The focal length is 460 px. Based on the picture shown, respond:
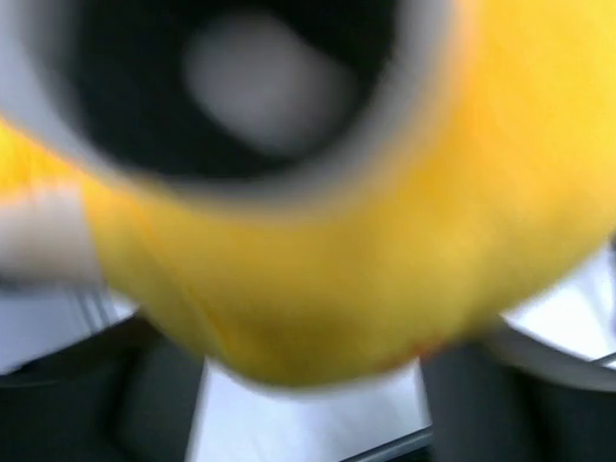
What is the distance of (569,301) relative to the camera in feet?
1.360

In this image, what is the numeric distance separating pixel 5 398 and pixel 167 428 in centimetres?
5.9

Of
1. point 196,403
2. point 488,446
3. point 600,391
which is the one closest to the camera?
point 600,391

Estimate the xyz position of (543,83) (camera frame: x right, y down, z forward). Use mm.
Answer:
(37, -23, 71)

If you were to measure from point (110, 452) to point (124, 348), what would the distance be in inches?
0.68

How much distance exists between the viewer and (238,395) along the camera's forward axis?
46.8 cm

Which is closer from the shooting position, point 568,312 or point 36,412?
point 36,412

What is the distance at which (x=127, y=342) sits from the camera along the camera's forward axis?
88 millimetres

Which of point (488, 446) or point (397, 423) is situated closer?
point (488, 446)

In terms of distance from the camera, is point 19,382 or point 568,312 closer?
point 19,382

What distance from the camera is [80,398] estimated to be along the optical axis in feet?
0.217

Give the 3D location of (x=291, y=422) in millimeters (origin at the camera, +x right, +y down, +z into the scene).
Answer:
(-16, 191, 459)

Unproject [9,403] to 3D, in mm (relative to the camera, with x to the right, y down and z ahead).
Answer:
(-33, 19, 51)

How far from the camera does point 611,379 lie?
6.3 cm

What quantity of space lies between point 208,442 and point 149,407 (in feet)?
1.406

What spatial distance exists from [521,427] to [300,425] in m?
0.424

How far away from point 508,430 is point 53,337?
53.6 cm

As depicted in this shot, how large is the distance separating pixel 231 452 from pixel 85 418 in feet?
1.478

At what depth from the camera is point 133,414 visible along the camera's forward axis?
0.277ft

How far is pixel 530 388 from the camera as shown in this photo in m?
0.064

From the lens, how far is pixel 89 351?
0.275 ft

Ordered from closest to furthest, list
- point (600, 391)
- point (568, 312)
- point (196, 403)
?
point (600, 391) → point (196, 403) → point (568, 312)

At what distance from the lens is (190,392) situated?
12.1 centimetres
